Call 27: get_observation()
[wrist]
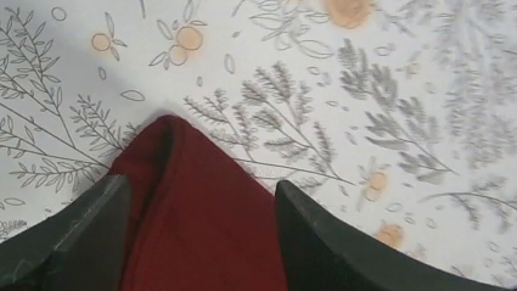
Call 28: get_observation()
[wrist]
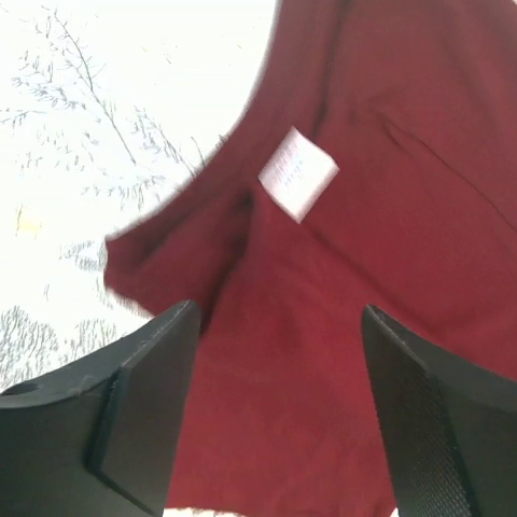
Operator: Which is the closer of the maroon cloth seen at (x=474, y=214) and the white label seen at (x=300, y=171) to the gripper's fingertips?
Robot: the white label
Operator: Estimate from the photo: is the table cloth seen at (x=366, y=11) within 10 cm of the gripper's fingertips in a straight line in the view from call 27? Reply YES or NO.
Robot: NO
